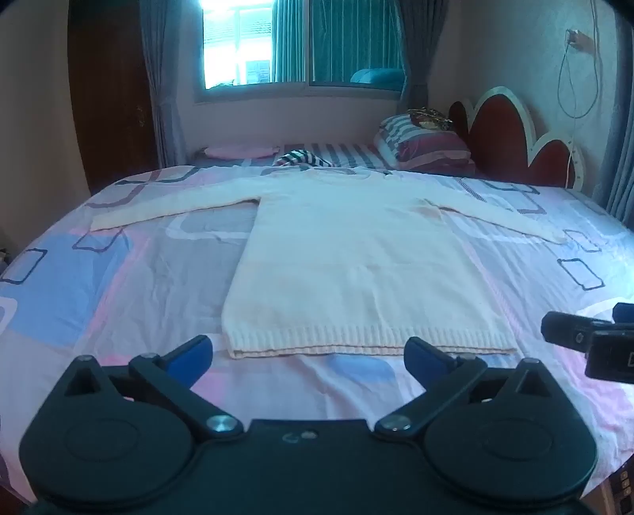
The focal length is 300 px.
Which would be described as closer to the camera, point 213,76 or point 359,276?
point 359,276

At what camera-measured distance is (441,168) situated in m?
1.512

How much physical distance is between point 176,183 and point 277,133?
156.7cm

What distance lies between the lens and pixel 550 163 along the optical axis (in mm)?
992

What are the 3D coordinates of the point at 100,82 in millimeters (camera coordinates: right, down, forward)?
(-1685, -1505, 1495)

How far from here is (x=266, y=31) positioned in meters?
1.649

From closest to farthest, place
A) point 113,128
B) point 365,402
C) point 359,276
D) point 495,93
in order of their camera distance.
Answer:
point 365,402, point 359,276, point 495,93, point 113,128

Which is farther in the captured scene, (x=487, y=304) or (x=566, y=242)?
(x=566, y=242)

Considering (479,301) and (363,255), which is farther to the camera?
(363,255)

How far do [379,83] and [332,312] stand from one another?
221.4 cm

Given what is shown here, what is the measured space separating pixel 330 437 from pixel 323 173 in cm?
71.1

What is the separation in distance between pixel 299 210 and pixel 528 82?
1.609 meters

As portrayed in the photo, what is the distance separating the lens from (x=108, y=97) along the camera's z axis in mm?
1593

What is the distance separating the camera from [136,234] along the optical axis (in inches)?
17.07

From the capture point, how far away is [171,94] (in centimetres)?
168.3

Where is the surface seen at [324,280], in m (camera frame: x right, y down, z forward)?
(0.014, 0.010, 0.412)

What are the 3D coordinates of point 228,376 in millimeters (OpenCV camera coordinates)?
(-94, 113, 302)

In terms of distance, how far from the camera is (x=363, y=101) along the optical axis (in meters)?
1.905

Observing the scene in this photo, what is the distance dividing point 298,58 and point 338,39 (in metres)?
0.357

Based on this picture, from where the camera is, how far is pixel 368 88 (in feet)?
6.112

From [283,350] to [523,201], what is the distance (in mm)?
798

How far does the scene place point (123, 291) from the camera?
34.2cm

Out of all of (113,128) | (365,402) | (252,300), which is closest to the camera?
(365,402)
